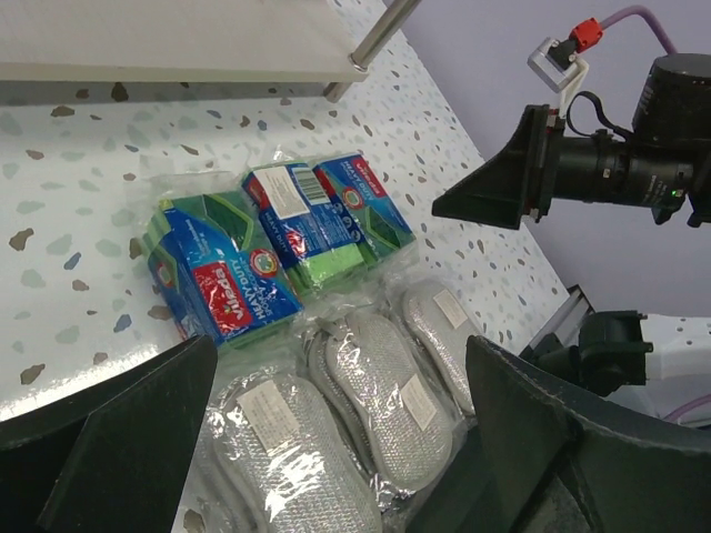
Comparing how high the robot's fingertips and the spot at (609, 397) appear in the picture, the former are higher.
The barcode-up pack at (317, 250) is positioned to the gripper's left.
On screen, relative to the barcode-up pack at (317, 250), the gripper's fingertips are lower.
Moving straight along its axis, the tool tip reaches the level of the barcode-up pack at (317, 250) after 183 mm.
